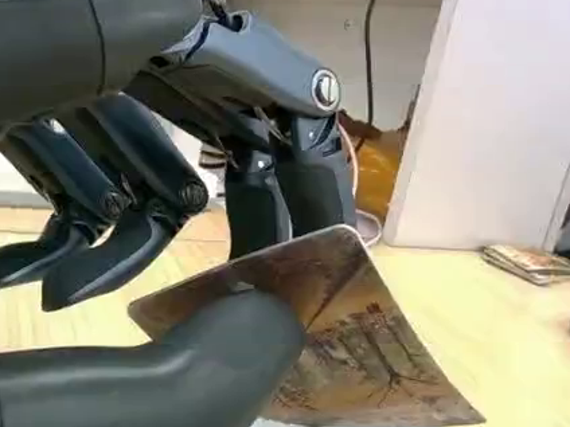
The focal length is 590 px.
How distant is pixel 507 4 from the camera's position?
47.4 cm

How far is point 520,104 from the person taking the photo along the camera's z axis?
50.8cm

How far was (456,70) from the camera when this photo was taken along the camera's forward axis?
0.470 meters

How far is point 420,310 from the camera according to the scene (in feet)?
1.216

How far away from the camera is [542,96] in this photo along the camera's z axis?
1.690 feet

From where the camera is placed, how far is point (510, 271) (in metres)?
0.493
